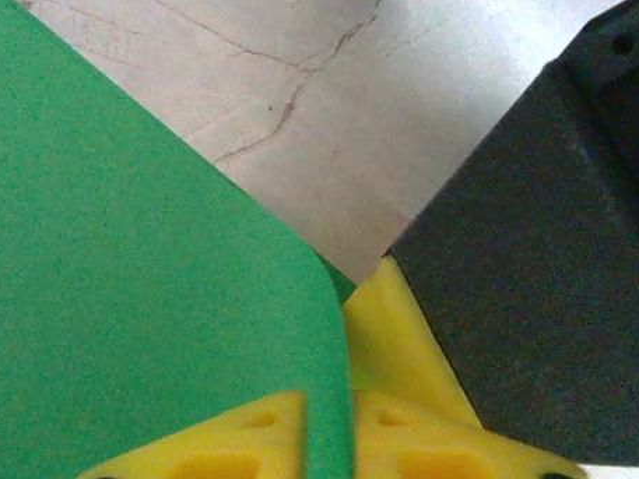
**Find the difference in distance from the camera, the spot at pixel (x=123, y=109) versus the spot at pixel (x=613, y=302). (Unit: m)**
Approximately 0.033 metres.

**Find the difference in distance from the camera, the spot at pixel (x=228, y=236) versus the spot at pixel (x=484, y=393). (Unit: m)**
Approximately 0.030 metres.

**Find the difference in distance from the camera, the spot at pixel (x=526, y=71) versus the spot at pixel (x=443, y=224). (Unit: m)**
Approximately 0.068 metres.

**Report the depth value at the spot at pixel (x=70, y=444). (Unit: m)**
Approximately 0.099 metres.

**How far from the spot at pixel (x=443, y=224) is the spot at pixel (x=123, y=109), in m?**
Approximately 0.065 metres.

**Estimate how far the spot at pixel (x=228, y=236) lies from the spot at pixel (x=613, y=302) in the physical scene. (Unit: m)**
Approximately 0.071 metres.

